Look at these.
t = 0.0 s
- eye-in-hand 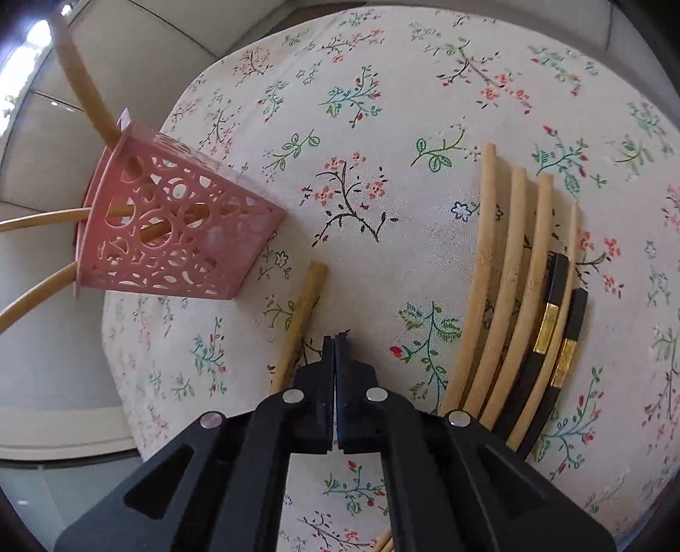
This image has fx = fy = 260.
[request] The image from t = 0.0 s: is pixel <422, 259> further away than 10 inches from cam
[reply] No
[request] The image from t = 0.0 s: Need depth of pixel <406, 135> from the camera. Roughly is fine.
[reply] 5 inches
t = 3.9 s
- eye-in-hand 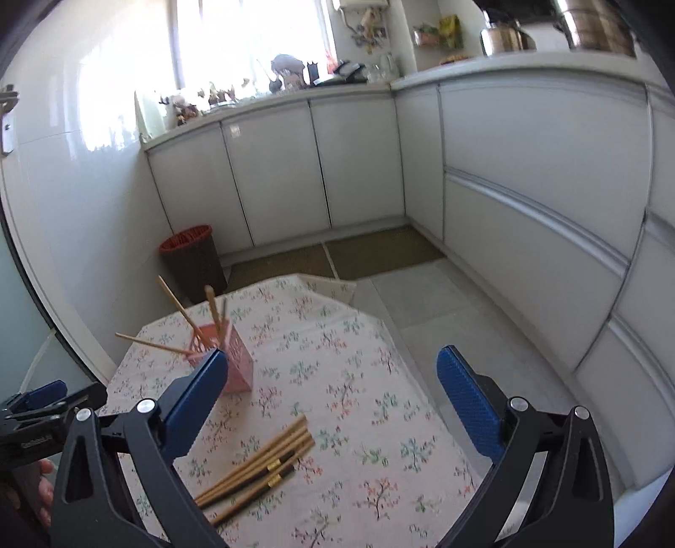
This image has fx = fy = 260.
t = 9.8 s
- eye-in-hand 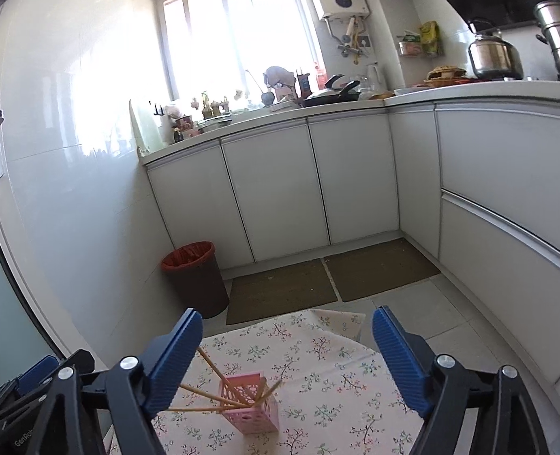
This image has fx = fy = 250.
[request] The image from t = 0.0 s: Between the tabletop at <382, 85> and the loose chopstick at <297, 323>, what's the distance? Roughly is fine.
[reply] 6 inches
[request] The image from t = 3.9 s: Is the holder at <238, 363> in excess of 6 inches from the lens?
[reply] Yes
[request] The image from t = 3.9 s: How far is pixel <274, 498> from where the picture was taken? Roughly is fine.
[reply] 9 inches
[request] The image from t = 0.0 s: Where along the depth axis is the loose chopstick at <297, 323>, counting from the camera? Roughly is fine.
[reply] 5 inches
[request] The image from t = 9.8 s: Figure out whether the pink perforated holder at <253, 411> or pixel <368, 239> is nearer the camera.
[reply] The pink perforated holder at <253, 411>
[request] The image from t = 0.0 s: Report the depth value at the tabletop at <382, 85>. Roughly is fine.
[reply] 5 inches
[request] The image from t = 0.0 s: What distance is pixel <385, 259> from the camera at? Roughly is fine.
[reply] 5 inches
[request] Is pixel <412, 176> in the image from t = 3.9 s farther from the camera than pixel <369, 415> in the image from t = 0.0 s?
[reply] Yes
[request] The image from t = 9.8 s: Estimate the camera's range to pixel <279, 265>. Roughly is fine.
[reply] 53 inches
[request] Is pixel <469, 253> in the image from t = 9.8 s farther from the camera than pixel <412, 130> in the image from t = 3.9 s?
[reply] No
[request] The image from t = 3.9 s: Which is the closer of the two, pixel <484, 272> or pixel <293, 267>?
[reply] Pixel <484, 272>
